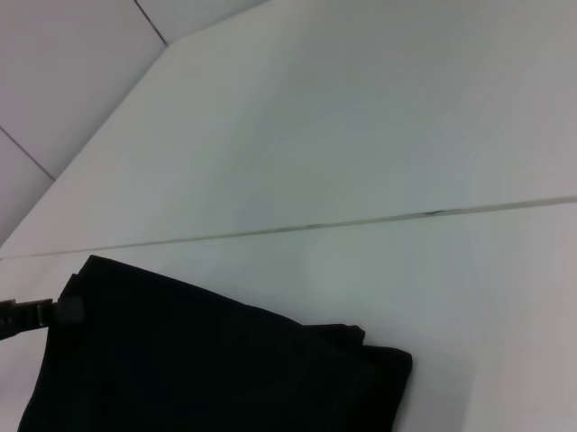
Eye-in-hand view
the spot at pixel x=554, y=319 depth estimate (m): 0.312
distance from camera to the spot at pixel x=159, y=314 (m): 0.462
Euclidean distance the spot at pixel x=533, y=369 to the spot at pixel x=369, y=77 (m): 0.412
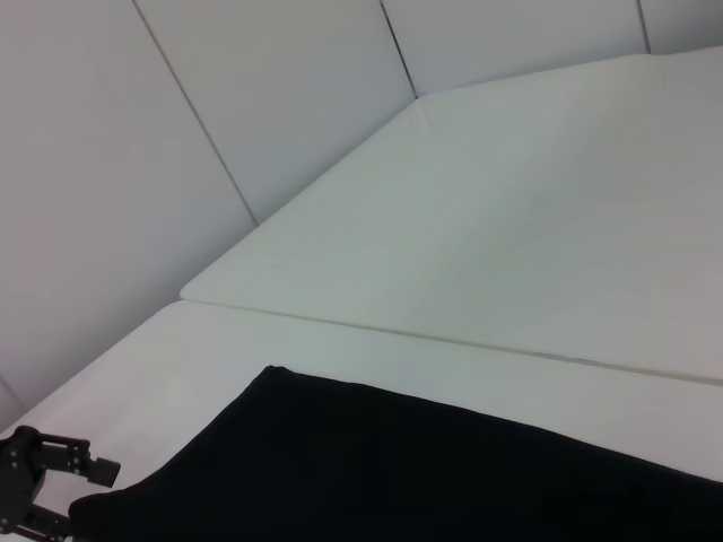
the spot at pixel x=345, y=71 depth estimate (m): 1.122
distance from camera to the spot at pixel x=183, y=241 (m): 0.978
Euclidean distance the spot at pixel x=347, y=98 to the spot at pixel x=144, y=155 (m): 0.362
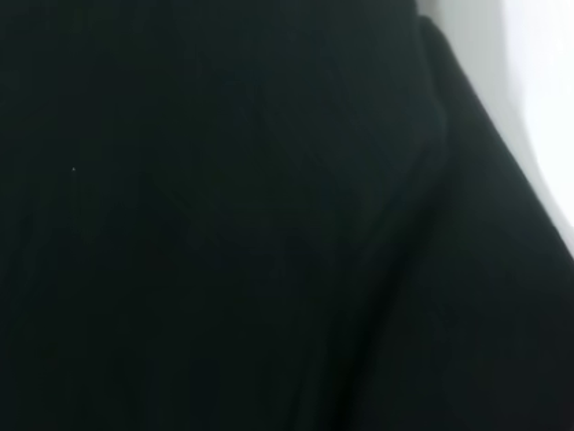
the spot at pixel x=284, y=24 depth estimate (m): 0.275
distance from camera to the spot at pixel x=243, y=122 (m): 0.266
Euclidean distance the spot at pixel x=243, y=122 to the spot at pixel x=327, y=39 (m): 0.037
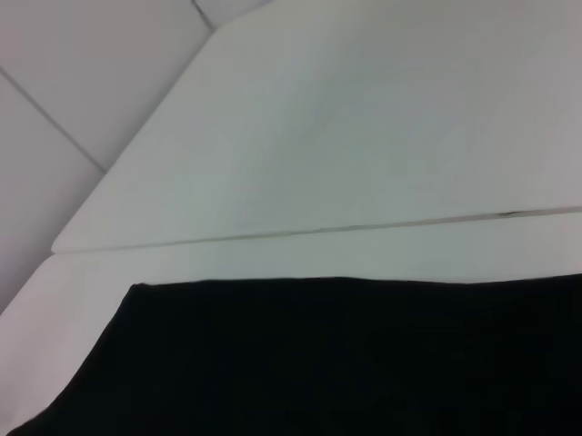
the spot at pixel x=516, y=127 depth estimate (m): 0.453
distance from camera to the spot at pixel x=238, y=253 (m): 0.556
Euclidean distance the spot at pixel x=281, y=321 to the spot at pixel x=420, y=252 (m): 0.123
